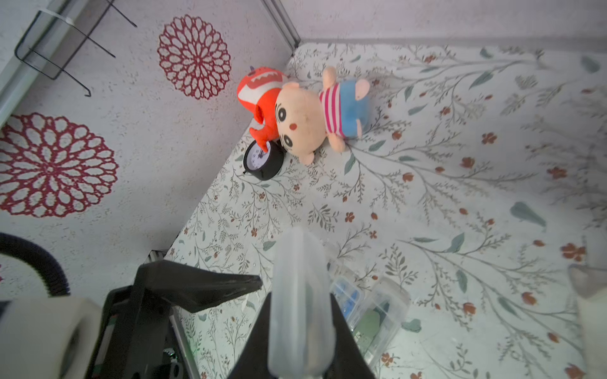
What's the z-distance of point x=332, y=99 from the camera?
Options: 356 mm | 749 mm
356 mm
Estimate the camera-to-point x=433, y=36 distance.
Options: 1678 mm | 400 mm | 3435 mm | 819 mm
400 mm
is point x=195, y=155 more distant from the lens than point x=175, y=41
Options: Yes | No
Yes
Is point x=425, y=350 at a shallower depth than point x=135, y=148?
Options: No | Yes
Yes
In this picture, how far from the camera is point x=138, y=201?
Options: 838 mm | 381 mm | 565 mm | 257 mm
565 mm
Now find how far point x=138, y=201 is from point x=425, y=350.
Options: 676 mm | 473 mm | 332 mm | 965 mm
676 mm
